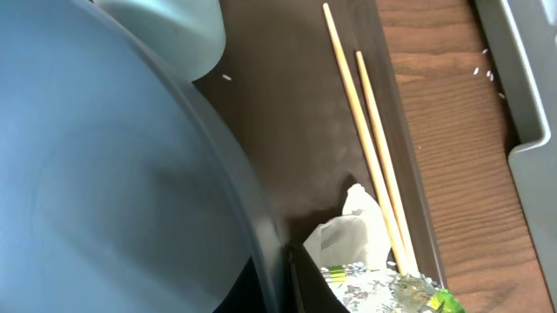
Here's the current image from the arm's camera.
Is the surface at x=13, y=104 more distant from the camera than 30cm?
no
Is the surface at x=508, y=301 more distant from the camera than 40cm?
no
Is the surface at x=531, y=188 more distant from the camera than 40cm?
no
Is the surface at x=486, y=106 more distant from the camera than 10cm?
yes
